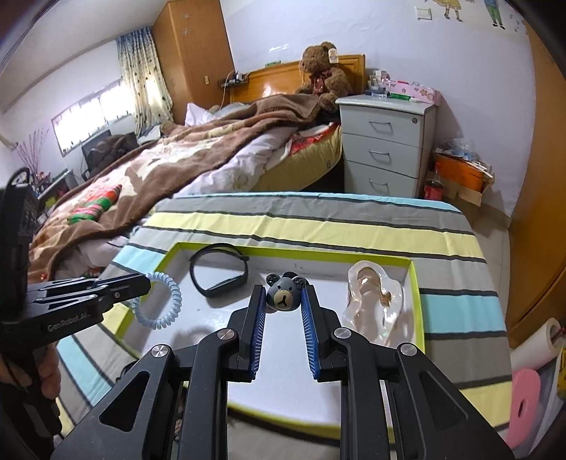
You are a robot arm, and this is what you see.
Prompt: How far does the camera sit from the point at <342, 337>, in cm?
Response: 7.4 centimeters

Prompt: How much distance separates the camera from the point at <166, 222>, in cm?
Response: 37.7 centimeters

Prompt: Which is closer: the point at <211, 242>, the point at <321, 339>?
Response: the point at <321, 339>

